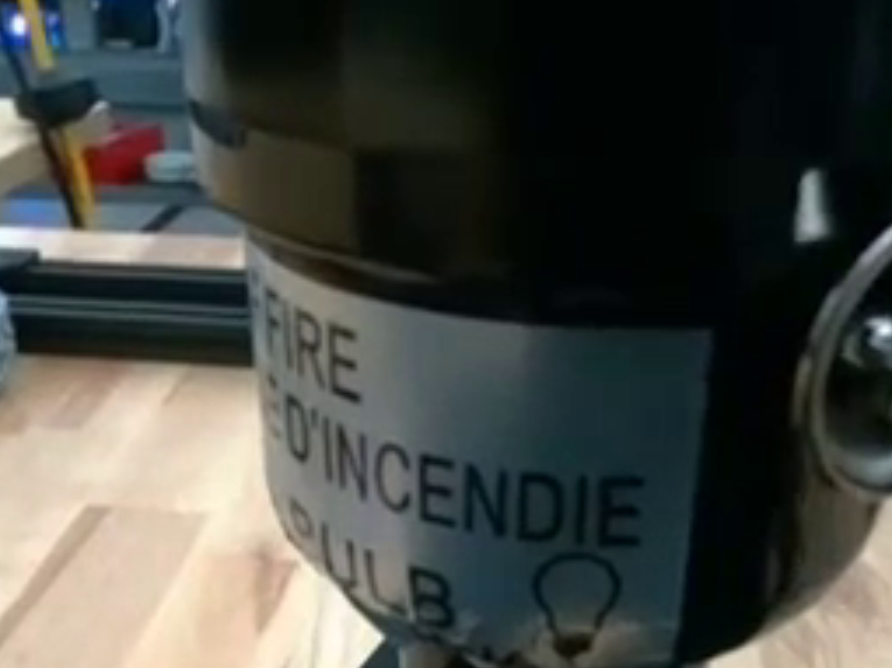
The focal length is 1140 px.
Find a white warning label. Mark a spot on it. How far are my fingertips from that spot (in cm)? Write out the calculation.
Where the fingertips would meet: pixel (523, 659), depth ≈ 11.0 cm
White warning label: pixel (484, 438), depth ≈ 6.1 cm
Ahead = object depth − fingertip depth = 6.1 − 11.0 = -4.9 cm
Right of the fingertips ≈ -0.7 cm
Down from the fingertips ≈ -2.0 cm
Total distance = √(ahead² + right² + down²) = √((-4.9)² + (-0.7)² + (-2.0)²) = 5.3 cm
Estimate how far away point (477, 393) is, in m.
0.060
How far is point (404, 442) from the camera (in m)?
0.063
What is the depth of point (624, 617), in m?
0.064
